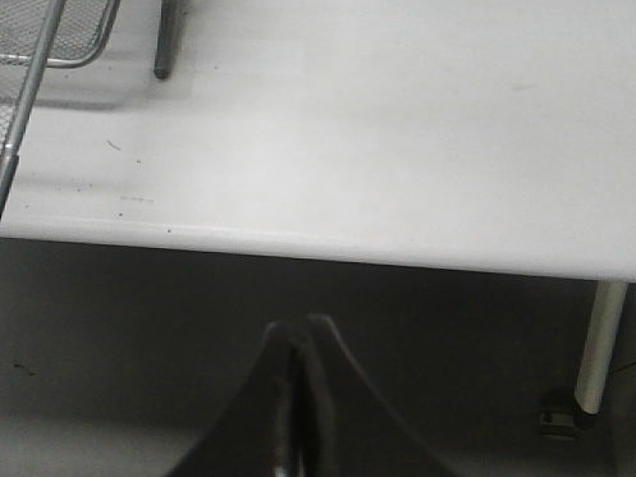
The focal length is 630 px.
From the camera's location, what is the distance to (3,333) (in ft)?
3.633

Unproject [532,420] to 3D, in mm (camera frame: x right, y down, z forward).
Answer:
(351, 296, 1078)

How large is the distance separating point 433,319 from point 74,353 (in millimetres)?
627

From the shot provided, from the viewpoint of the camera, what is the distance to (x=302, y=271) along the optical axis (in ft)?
3.675

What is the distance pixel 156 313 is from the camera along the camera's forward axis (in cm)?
111.8

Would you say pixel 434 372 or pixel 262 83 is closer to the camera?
pixel 262 83

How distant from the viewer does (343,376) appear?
9.1cm

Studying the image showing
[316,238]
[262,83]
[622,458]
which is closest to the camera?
[316,238]

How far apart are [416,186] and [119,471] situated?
850 mm

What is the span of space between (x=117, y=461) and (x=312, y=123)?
832 millimetres

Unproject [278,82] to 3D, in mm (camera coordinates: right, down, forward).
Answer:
(-27, -105, 419)

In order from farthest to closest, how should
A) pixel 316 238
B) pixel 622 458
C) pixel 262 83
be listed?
pixel 622 458
pixel 262 83
pixel 316 238

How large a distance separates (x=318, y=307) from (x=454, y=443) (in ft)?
1.022

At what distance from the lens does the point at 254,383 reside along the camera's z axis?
0.295 feet

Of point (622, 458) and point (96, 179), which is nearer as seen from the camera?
point (96, 179)

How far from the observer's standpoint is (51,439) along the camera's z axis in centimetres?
105.0

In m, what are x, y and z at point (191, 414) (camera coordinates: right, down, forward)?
(-0.211, 0.293, 1.067)

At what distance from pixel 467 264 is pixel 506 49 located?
0.158 meters

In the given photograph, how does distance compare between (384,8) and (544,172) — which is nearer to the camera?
(544,172)

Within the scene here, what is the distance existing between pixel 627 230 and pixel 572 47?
13.5cm

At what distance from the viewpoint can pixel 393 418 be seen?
81mm

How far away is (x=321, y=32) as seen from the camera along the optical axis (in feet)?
1.427

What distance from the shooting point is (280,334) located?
0.107 metres
